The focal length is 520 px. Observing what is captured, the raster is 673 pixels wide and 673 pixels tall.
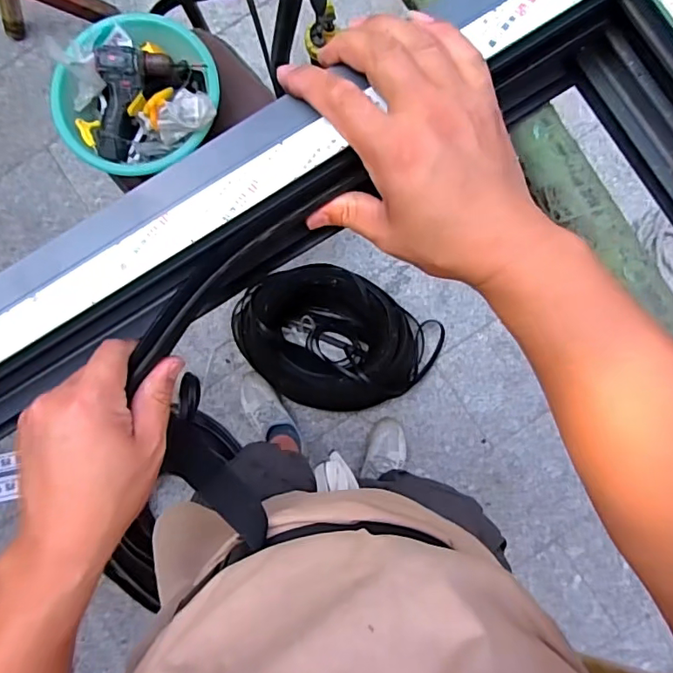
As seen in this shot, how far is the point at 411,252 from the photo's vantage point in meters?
0.33

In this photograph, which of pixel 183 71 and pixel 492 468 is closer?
pixel 183 71

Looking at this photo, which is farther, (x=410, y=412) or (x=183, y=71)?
(x=410, y=412)

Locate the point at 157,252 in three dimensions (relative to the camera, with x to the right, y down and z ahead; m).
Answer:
(-0.113, -0.053, 0.326)

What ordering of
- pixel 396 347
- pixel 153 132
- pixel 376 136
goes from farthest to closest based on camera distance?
pixel 396 347
pixel 153 132
pixel 376 136

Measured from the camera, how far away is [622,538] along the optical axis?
1.023ft

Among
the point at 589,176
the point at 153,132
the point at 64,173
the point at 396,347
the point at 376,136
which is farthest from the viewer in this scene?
the point at 64,173

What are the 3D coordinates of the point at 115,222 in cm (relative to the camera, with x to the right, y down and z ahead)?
(-14.0, -7.2, 32.6)

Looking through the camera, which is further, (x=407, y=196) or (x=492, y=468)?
(x=492, y=468)

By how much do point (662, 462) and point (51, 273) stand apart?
1.239 ft

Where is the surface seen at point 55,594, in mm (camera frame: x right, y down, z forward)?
(-168, 155, 309)

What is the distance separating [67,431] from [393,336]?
107.3cm

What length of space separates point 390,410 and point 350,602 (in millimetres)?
1164

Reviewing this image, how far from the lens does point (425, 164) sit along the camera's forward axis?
0.974 feet

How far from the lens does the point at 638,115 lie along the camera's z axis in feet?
1.27

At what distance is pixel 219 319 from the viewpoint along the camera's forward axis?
1.47 meters

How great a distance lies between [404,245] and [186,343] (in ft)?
4.10

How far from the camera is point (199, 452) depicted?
1.37m

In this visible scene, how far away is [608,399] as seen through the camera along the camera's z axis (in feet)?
0.96

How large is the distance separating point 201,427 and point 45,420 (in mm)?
1098

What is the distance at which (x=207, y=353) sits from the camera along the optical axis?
1.47 meters

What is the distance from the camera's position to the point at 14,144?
60.41 inches

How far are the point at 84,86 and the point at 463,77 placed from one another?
958mm
